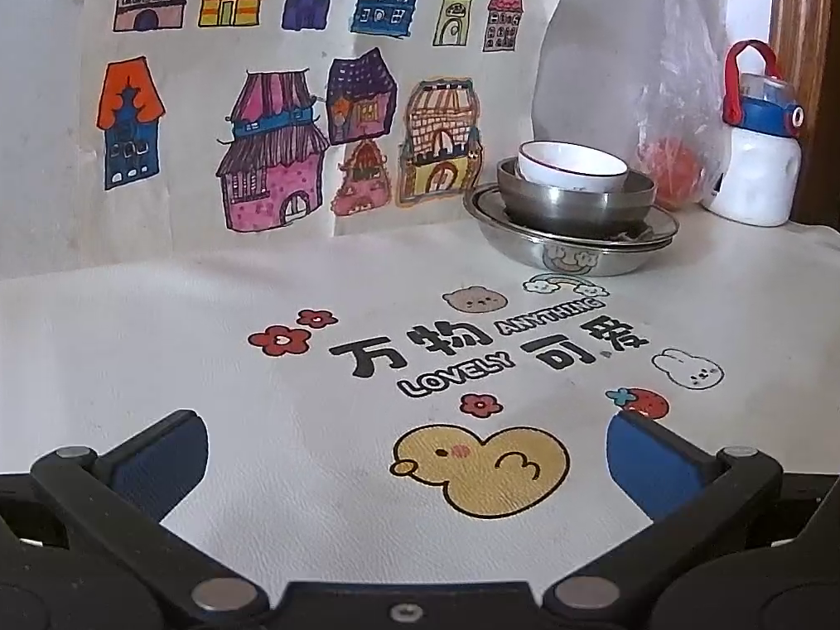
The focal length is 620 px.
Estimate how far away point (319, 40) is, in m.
0.404
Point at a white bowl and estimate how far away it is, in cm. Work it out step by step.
Position in the image: (600, 176)
Edge pixels: (518, 158), (625, 175)
Apparent span = √((625 - 518)² + (175 - 158)²) = 108 px
True span ≈ 8.2 cm
Depth = focal length × true span / apparent span = 620 × 8.2 / 108 = 47.1 cm
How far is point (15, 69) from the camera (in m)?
0.301
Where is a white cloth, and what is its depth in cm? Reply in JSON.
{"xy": [94, 355], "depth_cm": 28.0}
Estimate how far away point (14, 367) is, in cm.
26.0
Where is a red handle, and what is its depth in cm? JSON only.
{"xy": [770, 56], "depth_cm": 59.3}
